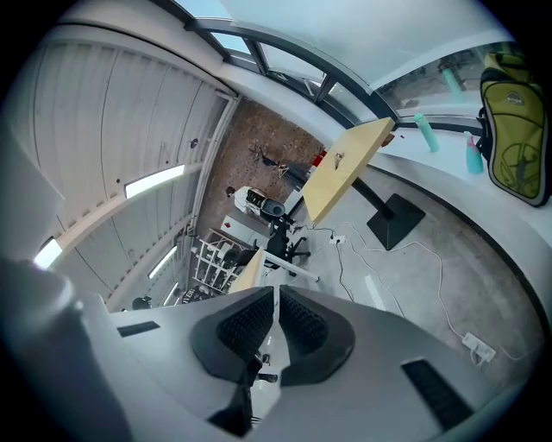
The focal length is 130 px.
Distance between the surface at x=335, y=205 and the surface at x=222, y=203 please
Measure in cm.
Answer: 325.7
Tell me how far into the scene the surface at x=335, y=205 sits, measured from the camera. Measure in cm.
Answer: 190.3
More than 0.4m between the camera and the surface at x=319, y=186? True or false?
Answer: True
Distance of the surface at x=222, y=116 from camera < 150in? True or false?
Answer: True
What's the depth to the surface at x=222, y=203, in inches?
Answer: 152.1
